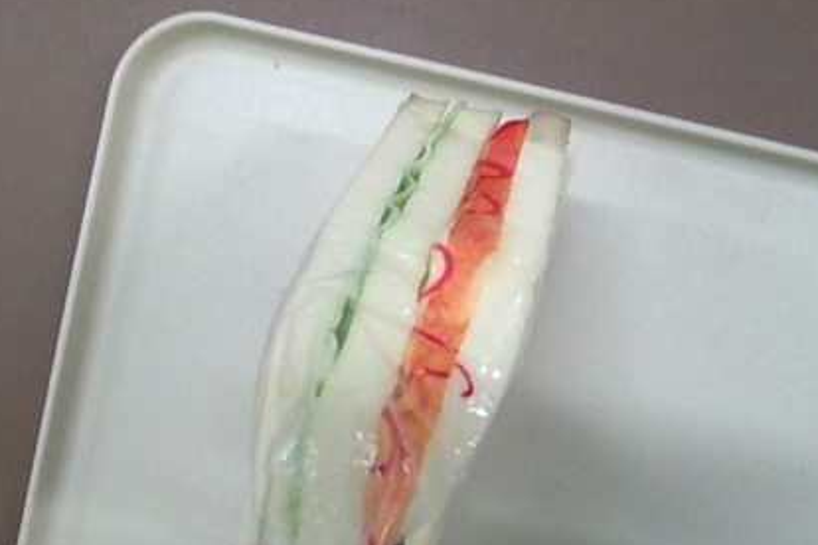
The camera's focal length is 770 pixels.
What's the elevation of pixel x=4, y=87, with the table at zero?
0 millimetres.
